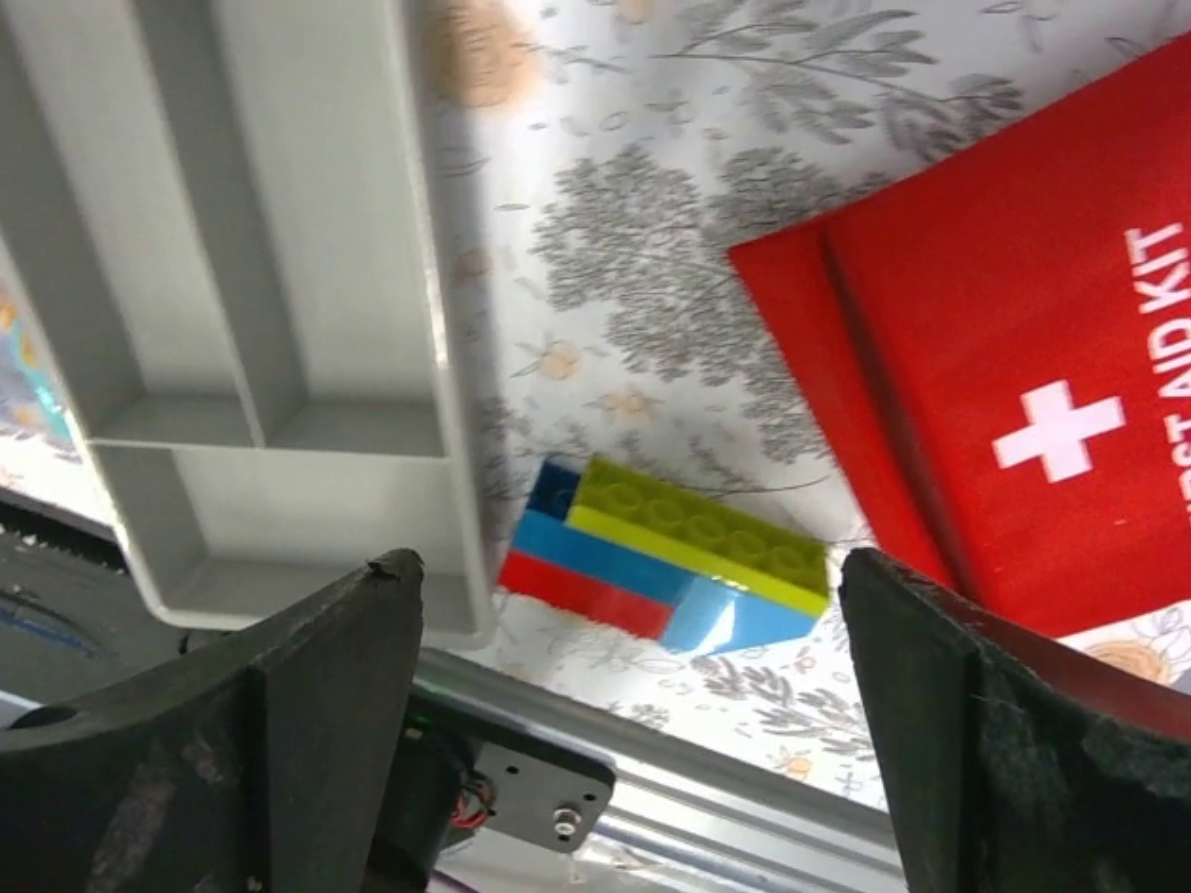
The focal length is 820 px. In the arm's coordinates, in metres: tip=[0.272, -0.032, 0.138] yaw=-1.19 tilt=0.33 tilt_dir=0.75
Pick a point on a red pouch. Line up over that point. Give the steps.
Red pouch: pixel (1025, 312)
Spot straight below the gripper: (687, 293)
Gap right in the picture ≈ 0.099 m
Gap up in the picture ≈ 0.007 m (as if seen from straight overhead; perspective puts the point's pixel below the landing spot)
Picture right, in the arm's axes = (cos(yaw), sin(yaw)) = (cos(-1.19), sin(-1.19)) = (0.372, -0.928)
Picture up, in the arm's axes = (-sin(yaw), cos(yaw)) = (0.928, 0.372)
Move = gap right × picture right + gap up × picture up = 0.099 × (0.372, -0.928) + 0.007 × (0.928, 0.372) = (0.043, -0.089) m
New position = tip + move = (0.272, -0.032) + (0.043, -0.089) = (0.315, -0.121) m
Length of the move = √(0.043² + (-0.089)²) = 0.099 m
Lined up before the move (within 0.02 m)? 0.099 ≥ 0.02, so no
